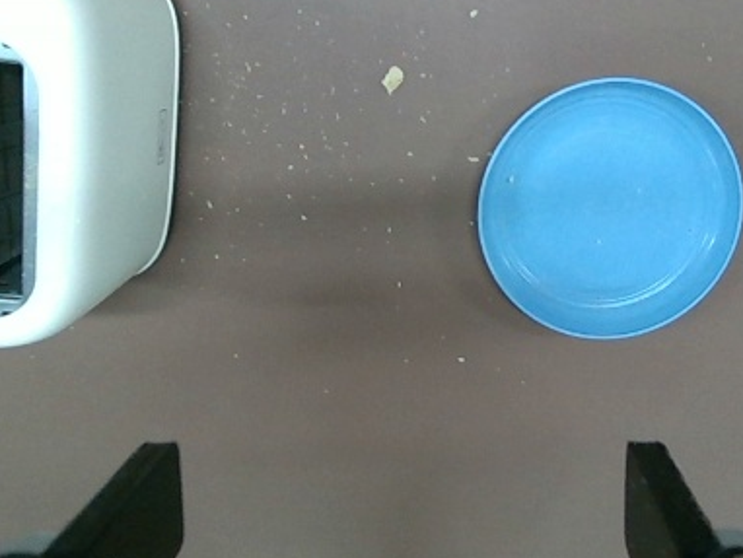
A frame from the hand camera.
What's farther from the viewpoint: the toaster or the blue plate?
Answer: the blue plate
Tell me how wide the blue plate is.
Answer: approximately 19.7 centimeters
